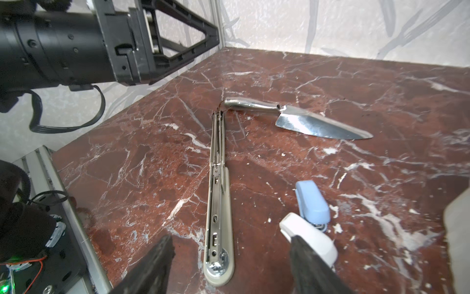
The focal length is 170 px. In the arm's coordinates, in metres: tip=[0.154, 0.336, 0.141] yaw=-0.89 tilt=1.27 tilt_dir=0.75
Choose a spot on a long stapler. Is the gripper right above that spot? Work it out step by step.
Long stapler: pixel (219, 193)
Spot straight below the gripper: (250, 284)
Error right in the picture ≈ -0.033 m
Error up in the picture ≈ 0.095 m
Picture right, in the arm's axes = (cos(yaw), sin(yaw)) = (cos(-0.89), sin(-0.89)) = (0.629, -0.777)
Picture up, in the arm's axes = (-sin(yaw), cos(yaw)) = (0.777, 0.629)
Move = error right × picture right + error up × picture up = -0.033 × (0.629, -0.777) + 0.095 × (0.777, 0.629) = (0.053, 0.085) m
New position = tip + move = (0.154, 0.336) + (0.053, 0.085) = (0.207, 0.421) m
Length of the move = √(0.053² + 0.085²) = 0.100 m
Lined up (within 0.02 m)? 0.100 ≥ 0.02, so no
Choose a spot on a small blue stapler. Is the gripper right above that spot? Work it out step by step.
Small blue stapler: pixel (312, 203)
Spot straight below the gripper: (250, 284)
Error right in the picture ≈ 0.084 m
Error up in the picture ≈ 0.066 m
Picture right, in the arm's axes = (cos(yaw), sin(yaw)) = (cos(-0.89), sin(-0.89)) = (0.629, -0.777)
Picture up, in the arm's axes = (-sin(yaw), cos(yaw)) = (0.777, 0.629)
Move = error right × picture right + error up × picture up = 0.084 × (0.629, -0.777) + 0.066 × (0.777, 0.629) = (0.104, -0.024) m
New position = tip + move = (0.154, 0.336) + (0.104, -0.024) = (0.258, 0.312) m
Length of the move = √(0.104² + (-0.024)²) = 0.107 m
Lined up (within 0.02 m)? 0.107 ≥ 0.02, so no
